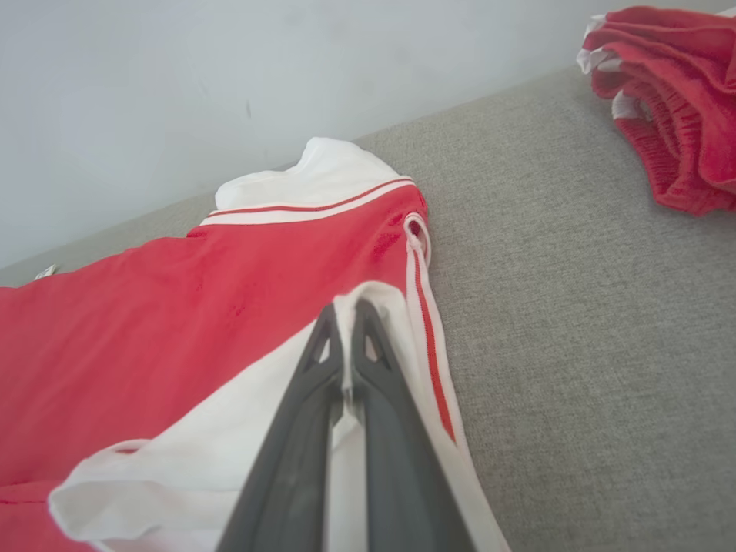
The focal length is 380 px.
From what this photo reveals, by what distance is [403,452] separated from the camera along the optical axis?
63 millimetres

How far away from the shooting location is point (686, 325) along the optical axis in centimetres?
14.0

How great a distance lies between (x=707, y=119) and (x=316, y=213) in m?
0.186

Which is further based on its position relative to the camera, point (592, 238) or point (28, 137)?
point (28, 137)

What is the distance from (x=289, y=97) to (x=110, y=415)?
0.379 meters

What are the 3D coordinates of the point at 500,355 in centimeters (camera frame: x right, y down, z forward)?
(5.4, 3.3, 15.5)

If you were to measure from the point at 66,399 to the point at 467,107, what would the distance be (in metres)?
0.340

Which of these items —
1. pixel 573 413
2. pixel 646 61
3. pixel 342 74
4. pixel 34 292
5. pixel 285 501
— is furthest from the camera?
pixel 342 74

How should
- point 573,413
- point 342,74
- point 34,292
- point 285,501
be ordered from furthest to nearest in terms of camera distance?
point 342,74 > point 34,292 > point 573,413 > point 285,501

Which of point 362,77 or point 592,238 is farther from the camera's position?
point 362,77

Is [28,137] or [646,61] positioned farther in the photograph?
[28,137]

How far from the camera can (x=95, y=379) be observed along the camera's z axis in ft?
0.684

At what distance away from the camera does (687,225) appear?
0.167 m

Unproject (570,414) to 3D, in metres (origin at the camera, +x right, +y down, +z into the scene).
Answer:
(0.073, 0.050, 0.134)

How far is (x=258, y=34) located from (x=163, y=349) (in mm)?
346

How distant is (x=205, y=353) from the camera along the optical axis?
0.193m

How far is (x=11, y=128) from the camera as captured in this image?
0.449 meters

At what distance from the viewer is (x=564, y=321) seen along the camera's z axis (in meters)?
0.156

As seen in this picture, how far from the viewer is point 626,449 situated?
0.400ft

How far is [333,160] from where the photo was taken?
282 mm

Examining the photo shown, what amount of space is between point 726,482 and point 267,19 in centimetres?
47.5

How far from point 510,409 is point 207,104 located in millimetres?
460

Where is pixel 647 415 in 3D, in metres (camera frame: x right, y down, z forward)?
(0.096, 0.048, 0.126)
